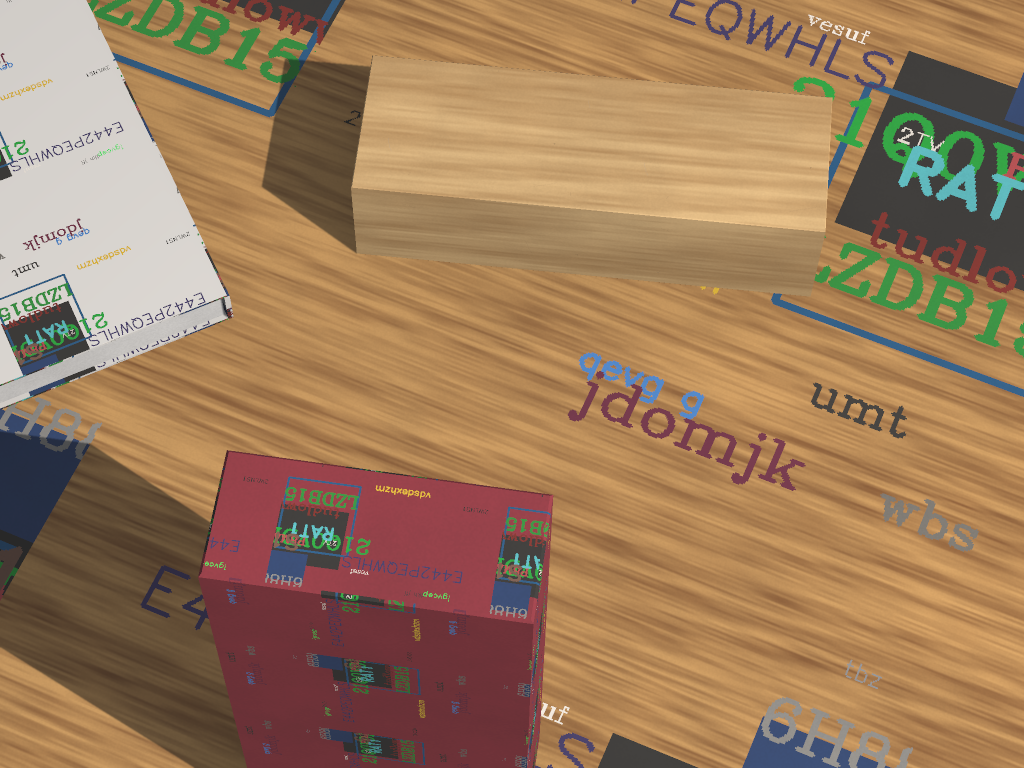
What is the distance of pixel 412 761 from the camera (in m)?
0.74

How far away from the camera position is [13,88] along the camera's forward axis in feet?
3.00

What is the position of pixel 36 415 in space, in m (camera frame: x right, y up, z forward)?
(-0.168, -0.011, 0.867)

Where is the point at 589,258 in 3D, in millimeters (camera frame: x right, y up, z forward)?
(28, 45, 885)

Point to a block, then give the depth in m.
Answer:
[592, 175], 0.863 m

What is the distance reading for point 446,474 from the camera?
2.814 feet

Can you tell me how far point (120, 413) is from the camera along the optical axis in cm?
86.8

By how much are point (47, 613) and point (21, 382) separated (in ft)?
0.28

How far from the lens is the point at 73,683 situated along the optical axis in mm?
820

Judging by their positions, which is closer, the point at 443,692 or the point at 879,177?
the point at 443,692

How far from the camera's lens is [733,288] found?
0.89 meters

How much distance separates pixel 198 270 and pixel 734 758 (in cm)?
25.7

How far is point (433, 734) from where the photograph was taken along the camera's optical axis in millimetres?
714

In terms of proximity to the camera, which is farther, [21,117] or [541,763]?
[21,117]

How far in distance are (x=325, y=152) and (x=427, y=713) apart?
290 millimetres

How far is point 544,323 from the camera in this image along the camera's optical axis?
0.89 metres

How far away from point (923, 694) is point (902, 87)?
0.810 feet

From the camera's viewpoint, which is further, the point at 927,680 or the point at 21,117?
the point at 21,117
